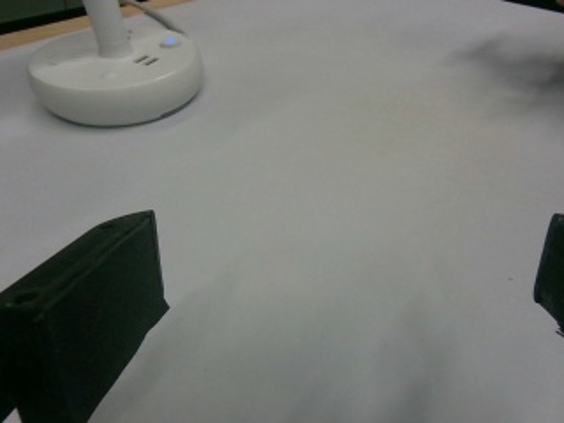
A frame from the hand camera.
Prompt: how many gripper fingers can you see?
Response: two of them

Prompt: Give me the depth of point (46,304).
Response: ~2.4 inches.

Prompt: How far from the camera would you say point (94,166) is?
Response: ~9.5 inches.

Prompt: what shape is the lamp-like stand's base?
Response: it's round, like a thick disc.

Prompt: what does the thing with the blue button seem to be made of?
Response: it looks like it's made of white plastic.

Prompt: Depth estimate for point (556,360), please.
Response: ~5.9 inches.

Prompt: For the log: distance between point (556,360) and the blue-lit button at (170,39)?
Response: ~12.6 inches.

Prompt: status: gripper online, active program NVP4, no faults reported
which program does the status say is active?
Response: the active program is NVP4.

